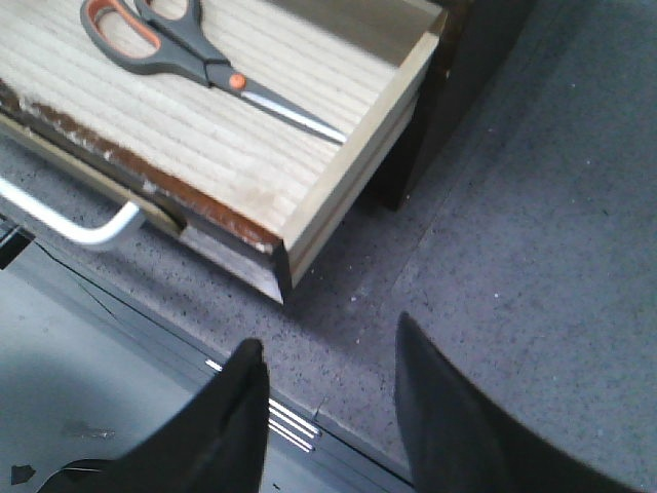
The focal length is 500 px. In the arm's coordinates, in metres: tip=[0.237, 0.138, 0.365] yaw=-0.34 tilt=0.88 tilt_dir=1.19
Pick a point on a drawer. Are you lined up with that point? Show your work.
Drawer: at (252, 190)
Going straight down, the gripper lands at: (319, 473)
Offset right in the picture ≈ -0.040 m
Offset up in the picture ≈ 0.134 m
Picture right, in the arm's axes = (cos(yaw), sin(yaw)) = (cos(-0.34), sin(-0.34)) = (0.943, -0.333)
Picture up, in the arm's axes = (-sin(yaw), cos(yaw)) = (0.333, 0.943)
Move = offset right * picture right + offset up * picture up = -0.040 * (0.943, -0.333) + 0.134 * (0.333, 0.943) = (0.007, 0.140) m
Goal = tip + move = (0.237, 0.138) + (0.007, 0.140) = (0.244, 0.278) m
Distance to move = sqrt(0.007^2 + 0.140^2) = 0.140 m
Lined up (within 0.02 m)? 0.140 >= 0.02, so no
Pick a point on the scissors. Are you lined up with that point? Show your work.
Scissors: at (186, 53)
Going straight down, the gripper lands at: (319, 473)
Offset right in the picture ≈ -0.084 m
Offset up in the picture ≈ 0.227 m
Picture right, in the arm's axes = (cos(yaw), sin(yaw)) = (cos(-0.34), sin(-0.34)) = (0.943, -0.333)
Picture up, in the arm's axes = (-sin(yaw), cos(yaw)) = (0.333, 0.943)
Move = offset right * picture right + offset up * picture up = -0.084 * (0.943, -0.333) + 0.227 * (0.333, 0.943) = (-0.004, 0.242) m
Goal = tip + move = (0.237, 0.138) + (-0.004, 0.242) = (0.233, 0.380) m
Distance to move = sqrt((-0.004)^2 + 0.242^2) = 0.242 m
Lined up (within 0.02 m)? 0.242 >= 0.02, so no
